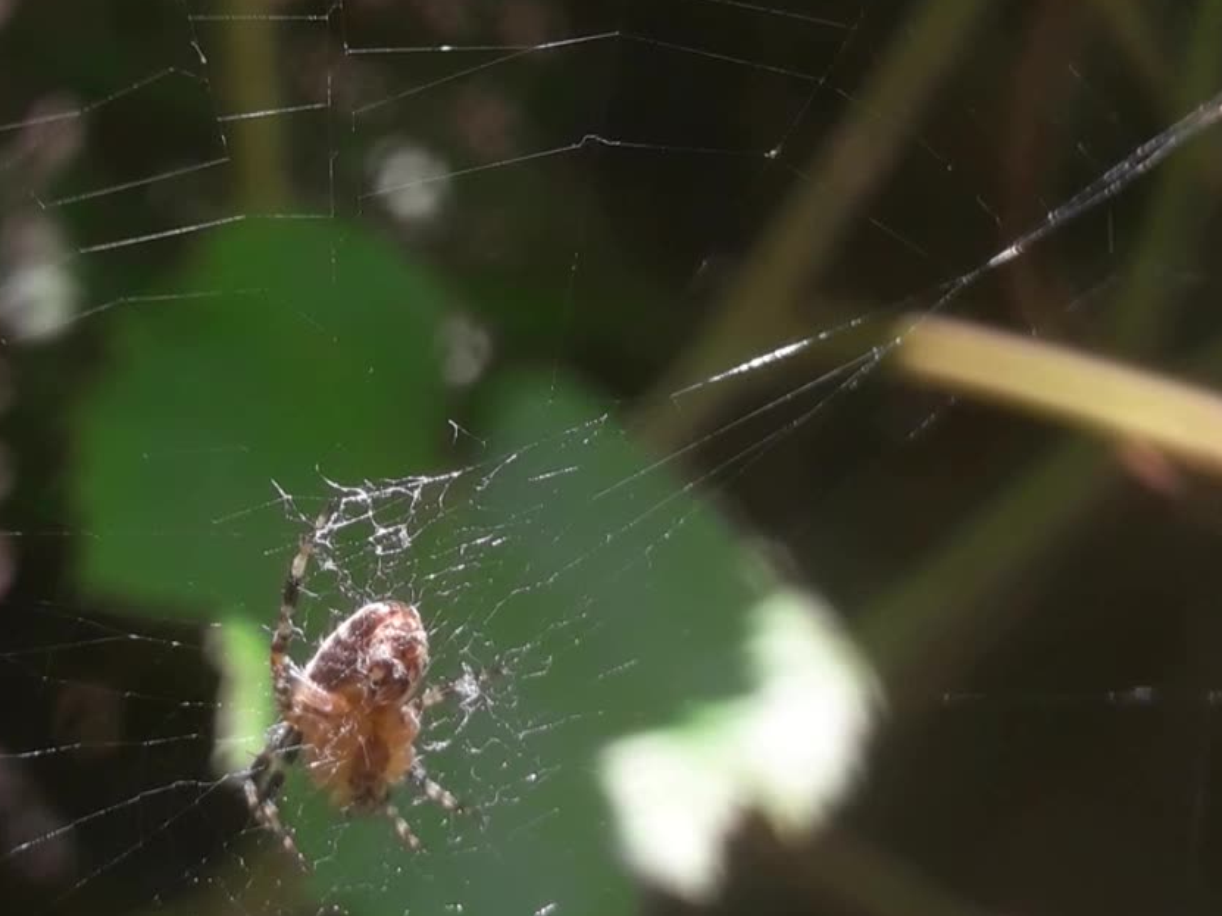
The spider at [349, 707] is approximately 1.3 centimeters in width.
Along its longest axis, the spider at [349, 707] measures 2.7 centimeters.
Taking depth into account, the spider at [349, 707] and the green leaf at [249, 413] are 2.9 centimeters apart.
